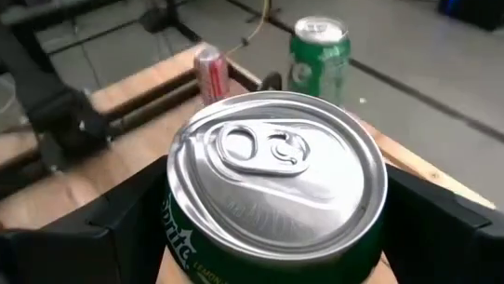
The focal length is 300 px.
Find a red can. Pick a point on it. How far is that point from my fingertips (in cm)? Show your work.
Where the fingertips would meet: pixel (276, 167), depth ≈ 10.9 cm
Red can: pixel (210, 64), depth ≈ 59.1 cm
Forward = object depth - fingertip depth = 59.1 - 10.9 = 48.2 cm
Right of the fingertips ≈ -8.2 cm
Down from the fingertips ≈ -12.0 cm
Straight-line distance = √(forward² + right² + down²) = √(48.2² + (-8.2)² + (-12.0)²) = 50.3 cm
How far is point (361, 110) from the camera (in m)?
1.830
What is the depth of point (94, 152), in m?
0.606
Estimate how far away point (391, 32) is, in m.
2.414
